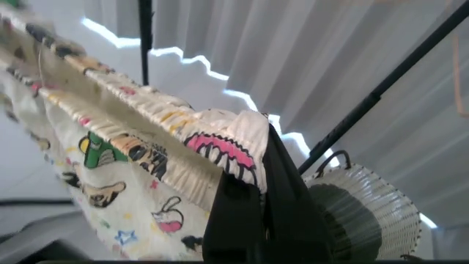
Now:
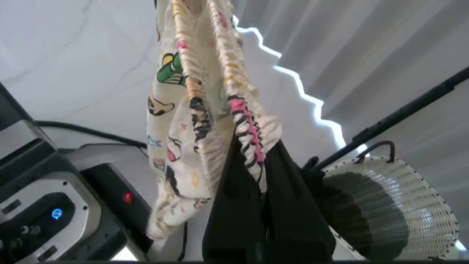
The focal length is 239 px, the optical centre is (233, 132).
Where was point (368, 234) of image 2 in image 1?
[347, 239]
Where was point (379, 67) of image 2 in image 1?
[321, 76]
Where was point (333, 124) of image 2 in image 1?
[295, 135]
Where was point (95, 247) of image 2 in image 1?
out of view
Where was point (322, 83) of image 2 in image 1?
[274, 100]
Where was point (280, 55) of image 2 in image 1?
[227, 78]
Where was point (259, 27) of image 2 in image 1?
[205, 54]
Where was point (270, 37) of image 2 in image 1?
[216, 62]
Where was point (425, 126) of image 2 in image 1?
[373, 122]
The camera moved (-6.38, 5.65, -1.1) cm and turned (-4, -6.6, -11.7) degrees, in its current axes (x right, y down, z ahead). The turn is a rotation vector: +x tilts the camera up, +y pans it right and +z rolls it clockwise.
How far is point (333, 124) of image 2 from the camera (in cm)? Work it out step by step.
Match in image 1: (295, 135)
Lens distortion: small
With the camera's turn undone = (295, 135) rotated by (4, 6.6, 11.7) degrees = (325, 134)
Parallax in y = 134 - 124 = 10 px
Pixels from centre = 134 - 132 = 2 px
Depth = (focal length × move down - pixels from centre × move ahead) / parallax = (239 × 5.65 - 2 × (-1.1)) / 10 = (1350.35 - (-2.2)) / 10 = 1352.55 / 10 = 135.3 cm
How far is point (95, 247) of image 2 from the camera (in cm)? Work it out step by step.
Match in image 1: out of view, so can't triangulate
Estimated depth ≈ 41.2 cm
